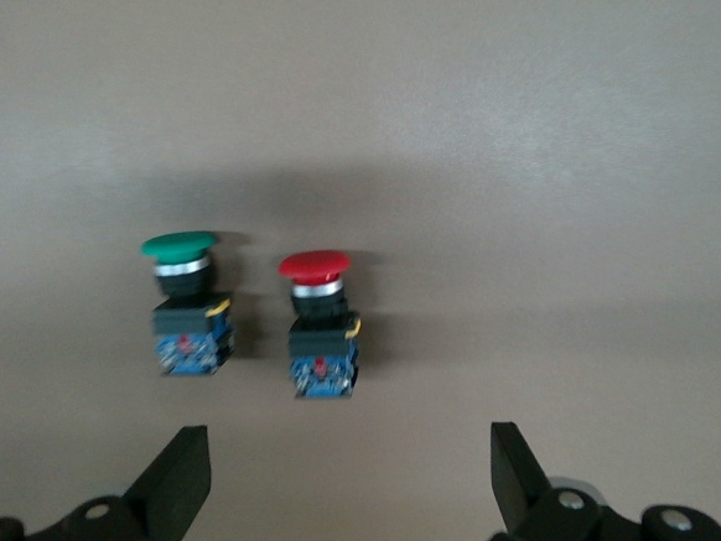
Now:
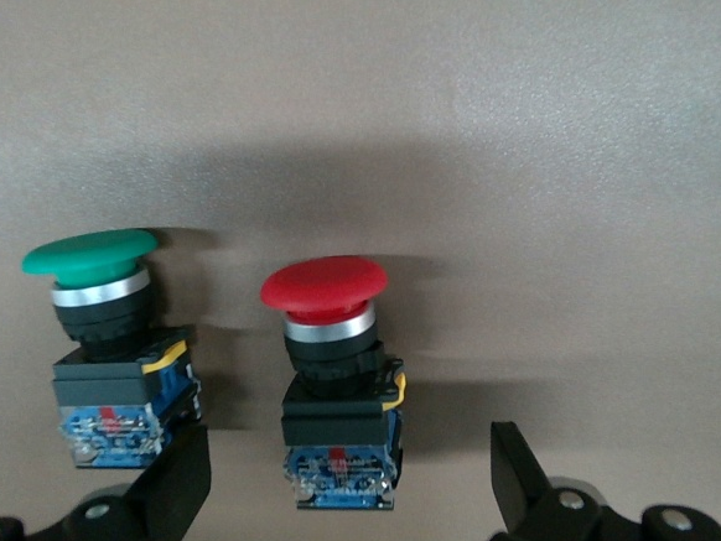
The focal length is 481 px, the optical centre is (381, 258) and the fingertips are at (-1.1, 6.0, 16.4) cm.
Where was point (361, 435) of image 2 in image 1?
[334, 350]
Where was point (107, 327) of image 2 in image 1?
[185, 288]
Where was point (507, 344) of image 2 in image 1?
[422, 305]
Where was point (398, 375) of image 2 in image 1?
[356, 319]
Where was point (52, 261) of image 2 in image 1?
[156, 248]
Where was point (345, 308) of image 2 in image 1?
[325, 277]
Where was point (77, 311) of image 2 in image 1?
[169, 278]
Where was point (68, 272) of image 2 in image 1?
[165, 255]
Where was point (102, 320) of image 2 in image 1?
[182, 284]
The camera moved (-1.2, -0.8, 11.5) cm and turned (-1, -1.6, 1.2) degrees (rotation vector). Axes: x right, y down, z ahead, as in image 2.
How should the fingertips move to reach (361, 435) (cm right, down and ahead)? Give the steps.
Match in image 1: (334, 350)
Lens distortion: small
Without the rotation = (334, 350) rotated by (1, 1.6, -1.2) degrees = (349, 342)
Parallax in y = 342 - 435 = -93 px
Pixels from centre = 342 - 258 = 84 px
Depth = (focal length * move down - pixels from centre * move ahead) / parallax = (481 * (-0.8) - 84 * 11.5) / (-93) = (-384.8 - 966) / (-93) = -1350.8 / (-93) = 14.5 cm
Right of the camera = (x - centre x) * depth / focal length = (361 - 381) * 14.5 / 481 = -0.6 cm
Down from the camera = (y - centre y) * depth / focal length = (435 - 258) * 14.5 / 481 = 5.3 cm
Offset = (right, down, depth) - fingertips = (-0.6, 5.3, 14.5) - (-1.1, 6.0, 16.4) = (0.5, -0.7, -1.9) cm
Would the fingertips close on that exact spot? yes
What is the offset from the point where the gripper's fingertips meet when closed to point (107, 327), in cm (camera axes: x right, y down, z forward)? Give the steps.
Match in image 1: (185, 288)
Lens distortion: small
Without the rotation = (185, 288) rotated by (1, 1.6, -1.2) degrees = (201, 283)
Parallax in x = 201 - 107 = 94 px
Pixels from centre = 201 - 381 = -180 px
Depth = (focal length * move right - pixels from centre * move ahead) / parallax = (481 * (-1.2) - (-180) * 11.5) / 94 = (-577.2 - (-2070)) / 94 = 1492.8 / 94 = 15.9 cm
Right of the camera = (x - centre x) * depth / focal length = (107 - 381) * 15.9 / 481 = -9.1 cm
Down from the camera = (y - centre y) * depth / focal length = (327 - 258) * 15.9 / 481 = 2.3 cm
Offset = (right, down, depth) - fingertips = (-9.1, 2.3, 15.9) - (-1.1, 6.0, 16.4) = (-8.0, -3.7, -0.5) cm
Would the fingertips close on that exact spot? no
